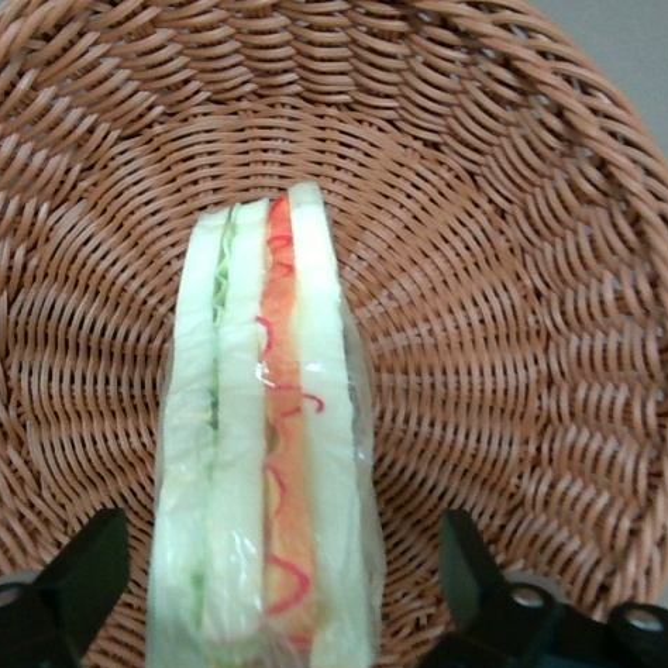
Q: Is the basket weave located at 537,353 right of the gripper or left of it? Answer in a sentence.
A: To bring the tool in line with the basket weave located at 537,353, nudge it right.
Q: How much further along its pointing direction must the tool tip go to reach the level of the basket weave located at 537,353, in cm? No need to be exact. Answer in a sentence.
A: Measured along the approach axis, the fingertips are short of the basket weave located at 537,353 by 6 cm.
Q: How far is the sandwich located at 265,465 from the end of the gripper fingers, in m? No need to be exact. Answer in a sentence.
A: From the end effector fingertips to the sandwich located at 265,465 it is 0.05 m.
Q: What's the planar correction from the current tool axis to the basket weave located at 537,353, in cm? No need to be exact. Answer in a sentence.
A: The alignment correction needed for the basket weave located at 537,353 in the gripper's own frame is 9 cm right and 4 cm up.
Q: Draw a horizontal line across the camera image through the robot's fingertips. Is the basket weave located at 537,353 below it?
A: No.
